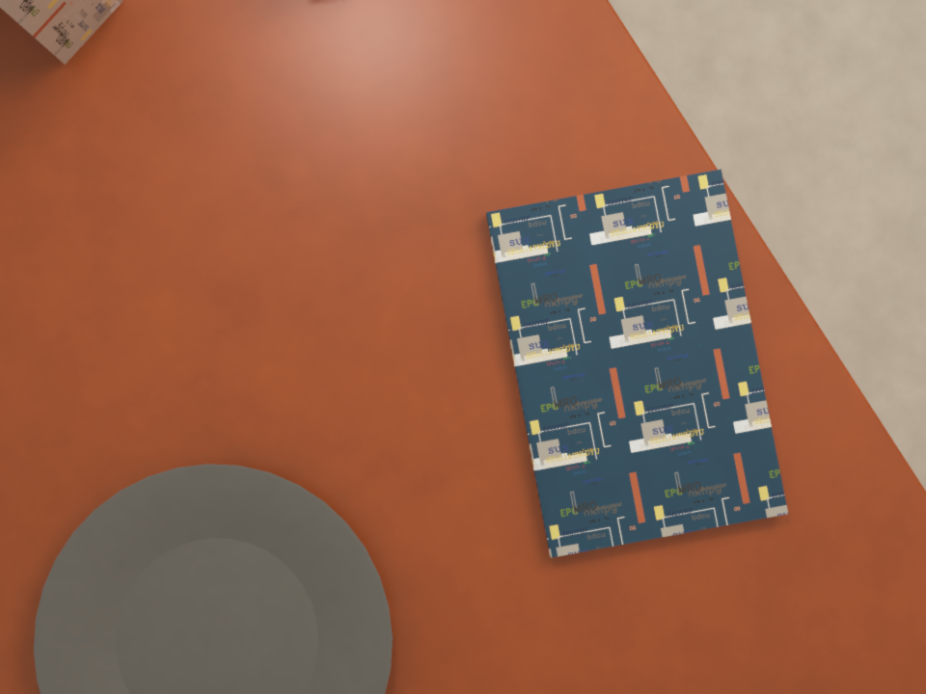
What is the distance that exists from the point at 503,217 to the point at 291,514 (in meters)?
0.248

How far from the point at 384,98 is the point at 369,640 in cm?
37.2

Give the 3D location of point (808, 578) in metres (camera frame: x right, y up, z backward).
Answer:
(0.237, -0.159, -1.006)

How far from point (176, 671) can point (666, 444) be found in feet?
1.204

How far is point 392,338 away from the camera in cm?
101.5

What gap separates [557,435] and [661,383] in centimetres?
7.9

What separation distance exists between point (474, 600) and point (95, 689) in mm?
262

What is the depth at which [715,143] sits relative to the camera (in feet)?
5.841

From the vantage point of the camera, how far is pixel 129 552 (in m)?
0.999

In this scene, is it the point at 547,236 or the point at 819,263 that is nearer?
the point at 547,236

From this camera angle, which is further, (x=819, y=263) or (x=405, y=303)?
(x=819, y=263)

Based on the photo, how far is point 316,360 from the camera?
3.326 ft

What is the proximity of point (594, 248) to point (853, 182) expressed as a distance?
2.856 feet

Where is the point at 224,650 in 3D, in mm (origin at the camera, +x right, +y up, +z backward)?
(-162, -206, -1000)

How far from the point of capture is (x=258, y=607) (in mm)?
1002

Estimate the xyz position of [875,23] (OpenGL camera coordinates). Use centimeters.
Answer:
(50.1, 39.3, -178.7)

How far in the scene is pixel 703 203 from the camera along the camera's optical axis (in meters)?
1.008

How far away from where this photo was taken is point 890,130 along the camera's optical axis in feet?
5.842

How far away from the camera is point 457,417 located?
1.012m

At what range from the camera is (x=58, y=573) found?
98.8 centimetres
